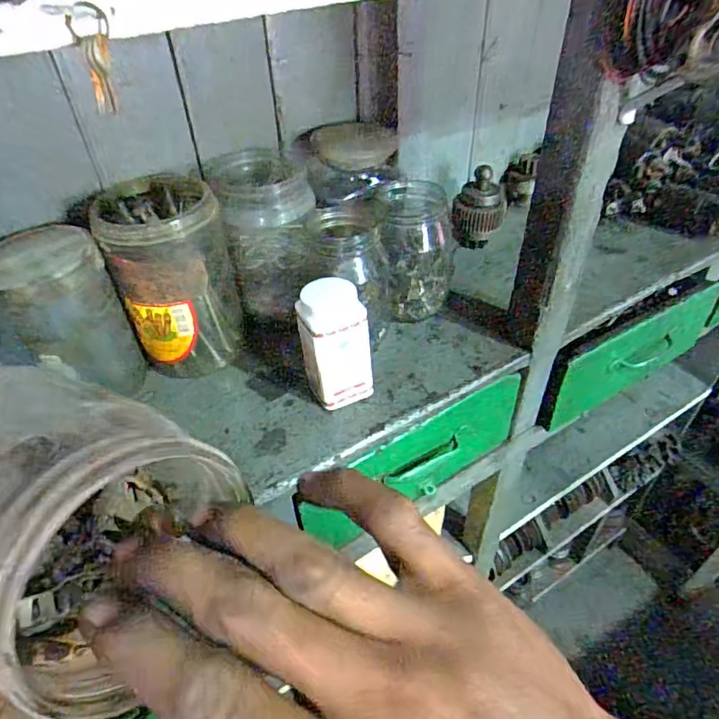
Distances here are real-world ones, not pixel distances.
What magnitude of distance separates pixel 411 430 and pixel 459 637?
322mm

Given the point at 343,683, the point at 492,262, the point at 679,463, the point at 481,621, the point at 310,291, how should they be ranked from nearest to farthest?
the point at 343,683
the point at 481,621
the point at 310,291
the point at 492,262
the point at 679,463

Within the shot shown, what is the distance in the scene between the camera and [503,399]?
54.4 centimetres

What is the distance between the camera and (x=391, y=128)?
21.03 inches

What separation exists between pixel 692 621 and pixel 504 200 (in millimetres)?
1440

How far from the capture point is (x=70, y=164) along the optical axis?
0.44 m

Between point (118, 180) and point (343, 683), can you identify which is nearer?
point (343, 683)

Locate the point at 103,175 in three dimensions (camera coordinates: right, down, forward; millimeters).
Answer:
(-219, -157, 449)

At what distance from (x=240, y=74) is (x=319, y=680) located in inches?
19.33

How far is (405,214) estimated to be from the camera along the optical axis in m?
0.51

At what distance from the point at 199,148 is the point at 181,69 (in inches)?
2.57

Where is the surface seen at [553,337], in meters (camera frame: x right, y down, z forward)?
(0.191, -0.021, 0.519)

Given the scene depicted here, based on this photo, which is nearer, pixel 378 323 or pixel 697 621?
pixel 378 323

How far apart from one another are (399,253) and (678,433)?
988 millimetres

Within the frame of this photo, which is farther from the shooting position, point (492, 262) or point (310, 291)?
point (492, 262)

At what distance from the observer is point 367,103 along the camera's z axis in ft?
1.74

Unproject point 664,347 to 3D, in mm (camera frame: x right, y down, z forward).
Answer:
(374, -15, 644)

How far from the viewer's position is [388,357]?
517mm

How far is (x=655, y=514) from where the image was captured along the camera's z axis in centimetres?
146.7

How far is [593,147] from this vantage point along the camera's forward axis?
37.6 centimetres

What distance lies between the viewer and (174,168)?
48.1 centimetres

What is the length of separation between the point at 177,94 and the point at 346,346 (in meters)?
0.26

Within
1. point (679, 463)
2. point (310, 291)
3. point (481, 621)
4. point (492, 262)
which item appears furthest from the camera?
point (679, 463)
